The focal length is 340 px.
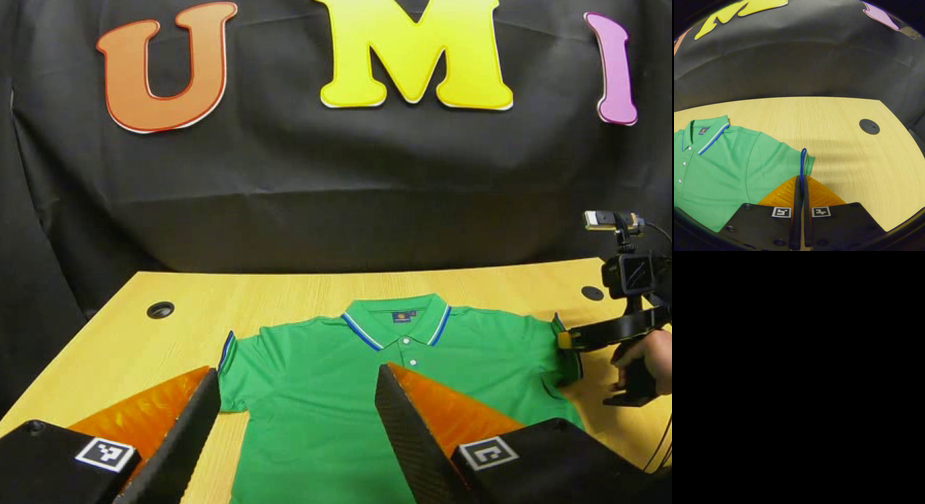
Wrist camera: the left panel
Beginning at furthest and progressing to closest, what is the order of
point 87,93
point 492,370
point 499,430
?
1. point 87,93
2. point 492,370
3. point 499,430

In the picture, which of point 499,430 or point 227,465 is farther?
point 227,465

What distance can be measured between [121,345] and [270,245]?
1.136 ft

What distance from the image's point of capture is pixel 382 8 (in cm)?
40.9

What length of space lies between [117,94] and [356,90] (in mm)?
460

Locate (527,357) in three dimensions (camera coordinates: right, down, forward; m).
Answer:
(0.262, 0.163, 0.374)

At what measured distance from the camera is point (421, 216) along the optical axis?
588mm

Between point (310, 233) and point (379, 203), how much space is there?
0.14 m

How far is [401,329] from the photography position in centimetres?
47.9

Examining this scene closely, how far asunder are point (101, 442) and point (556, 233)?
0.75 metres

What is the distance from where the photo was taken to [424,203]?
0.57 meters

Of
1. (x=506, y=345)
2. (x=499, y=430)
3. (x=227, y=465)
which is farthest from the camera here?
(x=506, y=345)

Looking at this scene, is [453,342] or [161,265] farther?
[161,265]

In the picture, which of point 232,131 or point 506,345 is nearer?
point 506,345

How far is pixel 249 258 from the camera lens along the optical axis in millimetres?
638

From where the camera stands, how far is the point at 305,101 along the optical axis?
0.50m

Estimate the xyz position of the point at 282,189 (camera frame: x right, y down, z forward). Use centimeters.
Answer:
(-9.4, -12.6, 57.0)

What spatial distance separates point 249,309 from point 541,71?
731mm

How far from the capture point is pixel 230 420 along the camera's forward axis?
31.5 cm

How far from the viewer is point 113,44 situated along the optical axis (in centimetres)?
41.7

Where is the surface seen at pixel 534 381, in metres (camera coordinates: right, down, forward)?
(0.253, 0.185, 0.331)

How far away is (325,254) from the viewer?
631mm

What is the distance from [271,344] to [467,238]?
421mm
